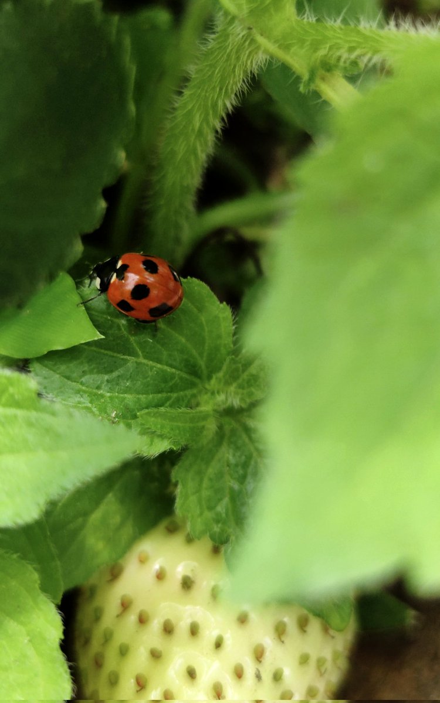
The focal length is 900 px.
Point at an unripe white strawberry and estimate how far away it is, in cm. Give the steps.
Pixel: (196, 631)
Edges: (80, 606), (345, 665)
Span in pixels = √((345 - 80)² + (665 - 606)²) = 271 px
Actual span ≈ 2.3 cm
Distance = focal length · actual span / span in pixels = 900 · 2.3 / 271 = 7.6 cm
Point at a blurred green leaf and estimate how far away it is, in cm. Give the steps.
Pixel: (108, 517)
Edges: (59, 558), (168, 460)
Span in pixels = √((168 - 59)² + (558 - 460)²) = 147 px
Actual span ≈ 1.3 cm
Distance = focal length · actual span / span in pixels = 900 · 1.3 / 147 = 8.0 cm
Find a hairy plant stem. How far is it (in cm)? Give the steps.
Pixel: (197, 135)
Edges: (157, 251), (235, 23)
Span in pixels = √((235 - 157)² + (251 - 23)²) = 241 px
Actual span ≈ 2.0 cm
Distance = focal length · actual span / span in pixels = 900 · 2.0 / 241 = 7.5 cm
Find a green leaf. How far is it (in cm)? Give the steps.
Pixel: (142, 359)
Edges: (43, 391), (231, 328)
Span in pixels = √((231 - 43)² + (391 - 328)²) = 198 px
Actual span ≈ 1.6 cm
Distance = focal length · actual span / span in pixels = 900 · 1.6 / 198 = 7.3 cm
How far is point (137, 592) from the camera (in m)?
0.078
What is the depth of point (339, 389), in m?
0.042
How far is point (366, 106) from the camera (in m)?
0.043
